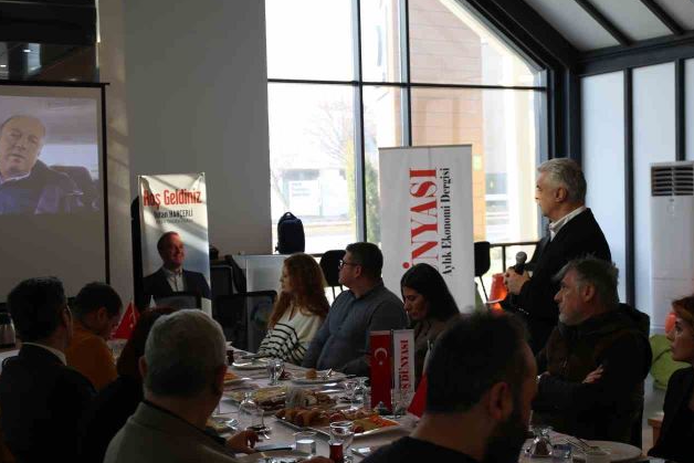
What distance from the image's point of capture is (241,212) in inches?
426

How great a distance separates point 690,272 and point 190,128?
5779mm

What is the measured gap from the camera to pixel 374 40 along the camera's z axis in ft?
39.1

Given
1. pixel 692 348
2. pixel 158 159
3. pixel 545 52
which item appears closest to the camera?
pixel 692 348

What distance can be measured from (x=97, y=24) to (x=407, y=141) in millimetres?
4629

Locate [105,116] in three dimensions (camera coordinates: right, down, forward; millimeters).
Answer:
(-2219, -1056, 8740)

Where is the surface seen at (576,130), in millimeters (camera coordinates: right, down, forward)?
(3077, -1349, 13009)

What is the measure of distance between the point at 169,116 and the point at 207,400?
8595 mm

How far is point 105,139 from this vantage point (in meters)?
8.75

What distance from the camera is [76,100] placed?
338 inches

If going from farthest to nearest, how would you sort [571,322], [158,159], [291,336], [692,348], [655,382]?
1. [158,159]
2. [655,382]
3. [291,336]
4. [571,322]
5. [692,348]

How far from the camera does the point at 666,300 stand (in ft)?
36.0

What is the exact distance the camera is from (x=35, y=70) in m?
9.44

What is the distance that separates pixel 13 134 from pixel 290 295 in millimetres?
3875

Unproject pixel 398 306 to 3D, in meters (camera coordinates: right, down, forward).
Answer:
(0.27, 0.40, 5.07)

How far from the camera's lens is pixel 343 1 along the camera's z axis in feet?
38.4

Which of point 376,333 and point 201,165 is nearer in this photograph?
point 376,333

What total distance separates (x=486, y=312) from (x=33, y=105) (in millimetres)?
7346

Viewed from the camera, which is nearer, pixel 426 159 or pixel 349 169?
pixel 426 159

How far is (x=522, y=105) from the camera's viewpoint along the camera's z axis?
43.0 feet

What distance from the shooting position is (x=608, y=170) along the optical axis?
12522 mm

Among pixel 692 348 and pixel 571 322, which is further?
pixel 571 322

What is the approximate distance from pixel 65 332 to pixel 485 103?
32.7ft
